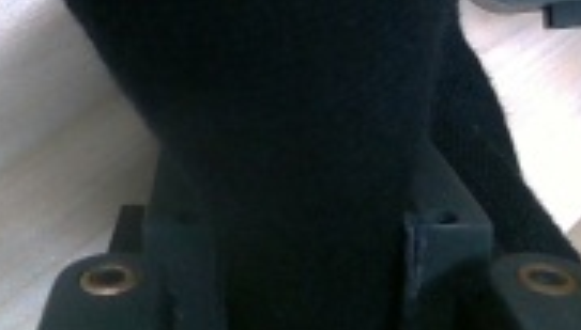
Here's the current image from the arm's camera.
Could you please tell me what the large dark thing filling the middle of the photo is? It is a piece of soft black fabric.
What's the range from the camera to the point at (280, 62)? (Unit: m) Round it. 0.06
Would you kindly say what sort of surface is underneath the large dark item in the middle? Underneath it is a pale surface with a wood-like grain.
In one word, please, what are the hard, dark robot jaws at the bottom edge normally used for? Gripping
